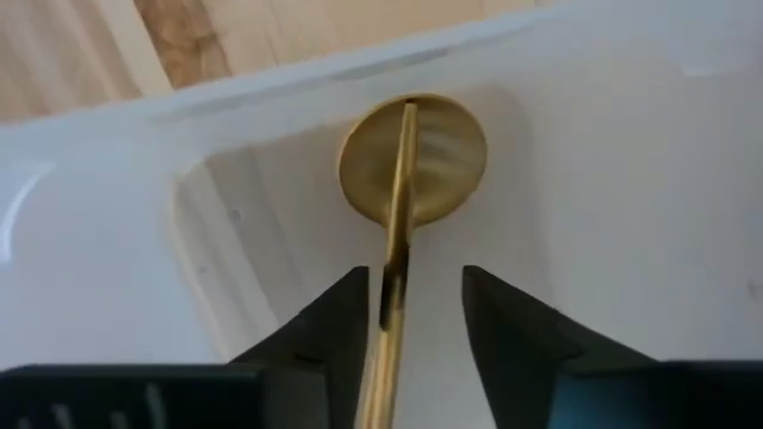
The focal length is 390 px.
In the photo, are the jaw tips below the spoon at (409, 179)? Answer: yes
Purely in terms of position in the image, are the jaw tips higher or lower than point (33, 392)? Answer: higher
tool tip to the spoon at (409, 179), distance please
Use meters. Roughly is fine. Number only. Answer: 0.03
